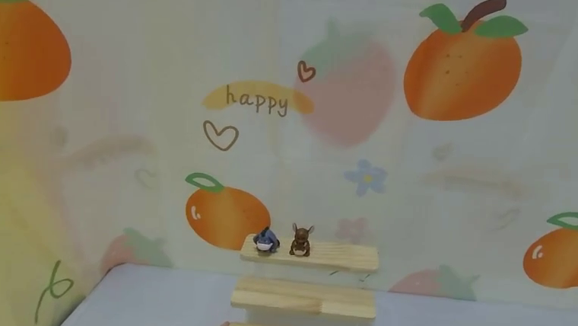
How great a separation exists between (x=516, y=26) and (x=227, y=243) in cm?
58.6

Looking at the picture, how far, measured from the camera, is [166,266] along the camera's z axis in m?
0.767

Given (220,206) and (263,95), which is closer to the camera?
(263,95)

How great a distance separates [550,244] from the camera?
59.3cm

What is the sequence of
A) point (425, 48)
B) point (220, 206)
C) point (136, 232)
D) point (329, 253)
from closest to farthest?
point (425, 48) → point (329, 253) → point (220, 206) → point (136, 232)

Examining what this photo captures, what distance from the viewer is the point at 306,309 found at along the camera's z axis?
19.10 inches

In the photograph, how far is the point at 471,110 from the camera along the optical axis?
50.3 centimetres

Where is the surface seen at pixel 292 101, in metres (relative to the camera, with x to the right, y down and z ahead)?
(0.005, -0.097, 0.532)

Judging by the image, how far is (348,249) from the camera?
527 mm

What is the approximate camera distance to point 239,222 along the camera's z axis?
661 millimetres

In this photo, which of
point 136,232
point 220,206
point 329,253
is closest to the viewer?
point 329,253

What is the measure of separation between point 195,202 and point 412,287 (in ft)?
1.501

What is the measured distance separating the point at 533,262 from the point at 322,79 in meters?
0.514

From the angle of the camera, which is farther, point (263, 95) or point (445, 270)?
point (445, 270)

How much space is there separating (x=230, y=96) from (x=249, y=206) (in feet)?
0.700

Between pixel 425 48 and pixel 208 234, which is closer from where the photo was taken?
pixel 425 48

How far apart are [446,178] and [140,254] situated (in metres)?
0.616

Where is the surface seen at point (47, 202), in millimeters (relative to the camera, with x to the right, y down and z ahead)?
(-364, 67, 577)

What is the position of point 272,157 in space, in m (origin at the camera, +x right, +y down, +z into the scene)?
(-0.026, -0.010, 0.584)

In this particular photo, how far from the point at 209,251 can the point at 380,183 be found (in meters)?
0.367

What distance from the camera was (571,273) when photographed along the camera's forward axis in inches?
23.82

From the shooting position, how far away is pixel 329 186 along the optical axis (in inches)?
23.47

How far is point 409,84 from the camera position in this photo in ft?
1.598
